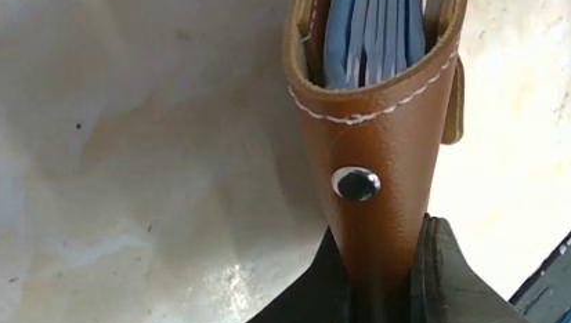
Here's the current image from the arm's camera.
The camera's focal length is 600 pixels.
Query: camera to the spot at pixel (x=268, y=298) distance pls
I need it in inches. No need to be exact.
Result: 7
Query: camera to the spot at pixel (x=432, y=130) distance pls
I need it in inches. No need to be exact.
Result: 3
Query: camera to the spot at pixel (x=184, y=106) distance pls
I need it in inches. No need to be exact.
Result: 5
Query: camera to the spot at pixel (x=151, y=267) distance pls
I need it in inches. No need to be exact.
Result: 6
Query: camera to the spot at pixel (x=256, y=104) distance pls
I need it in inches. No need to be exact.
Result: 6
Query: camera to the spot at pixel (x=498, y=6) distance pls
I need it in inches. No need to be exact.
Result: 8
